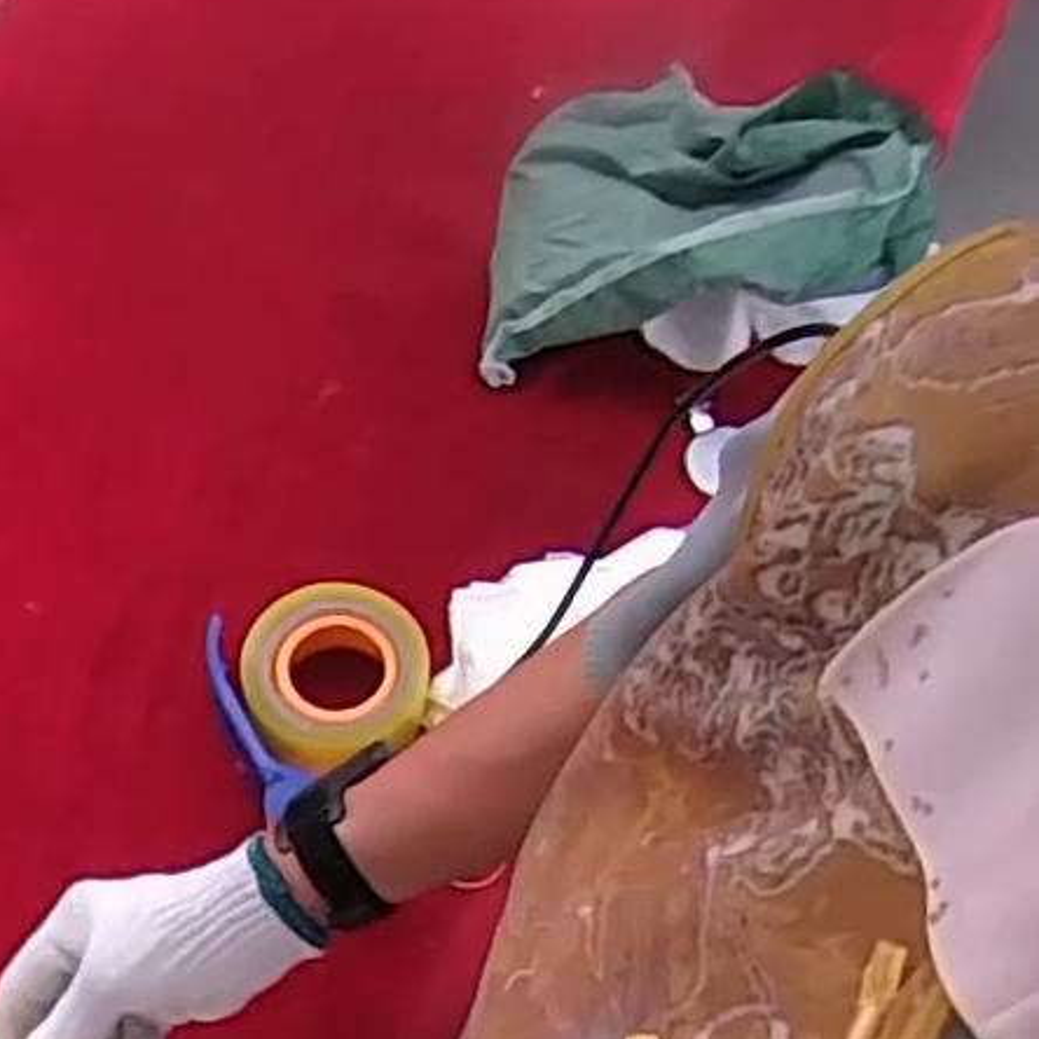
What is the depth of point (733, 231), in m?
0.870
